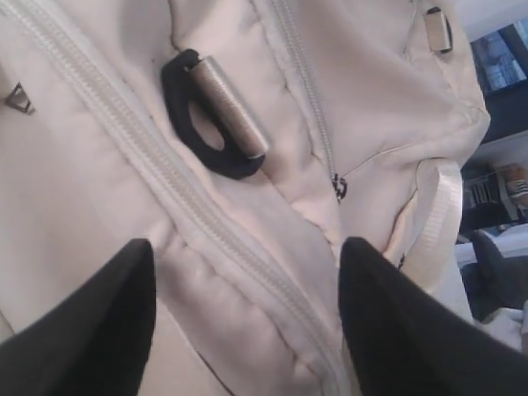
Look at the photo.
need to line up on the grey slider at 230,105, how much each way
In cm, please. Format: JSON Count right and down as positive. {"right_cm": -0.6, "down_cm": -2.6}
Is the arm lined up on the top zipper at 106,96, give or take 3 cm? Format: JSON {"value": false}
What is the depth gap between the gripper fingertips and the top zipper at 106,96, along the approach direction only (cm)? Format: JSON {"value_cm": 3.1}
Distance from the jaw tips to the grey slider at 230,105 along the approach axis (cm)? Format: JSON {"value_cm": 6.2}
